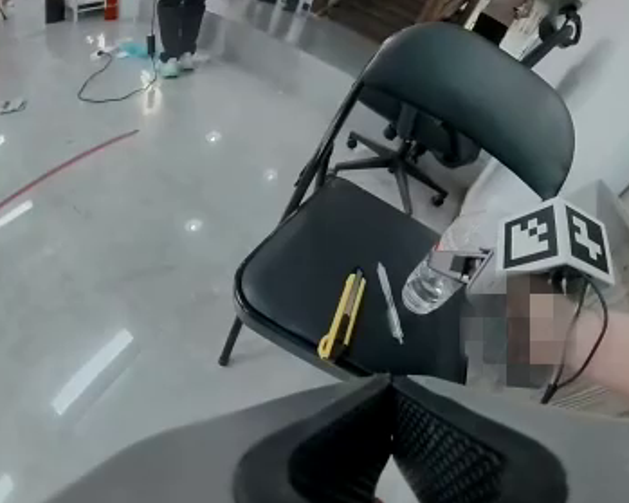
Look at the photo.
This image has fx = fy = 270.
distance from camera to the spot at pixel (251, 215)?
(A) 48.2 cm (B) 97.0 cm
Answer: B
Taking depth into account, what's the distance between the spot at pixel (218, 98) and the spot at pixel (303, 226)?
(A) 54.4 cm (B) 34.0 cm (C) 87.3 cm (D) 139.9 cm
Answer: D
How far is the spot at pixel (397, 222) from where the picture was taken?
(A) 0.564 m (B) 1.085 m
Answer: A
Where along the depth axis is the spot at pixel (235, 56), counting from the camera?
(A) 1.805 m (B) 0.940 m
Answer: A
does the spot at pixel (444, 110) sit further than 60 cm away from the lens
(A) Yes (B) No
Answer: B
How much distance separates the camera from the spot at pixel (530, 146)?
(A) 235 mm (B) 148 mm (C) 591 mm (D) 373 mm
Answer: D
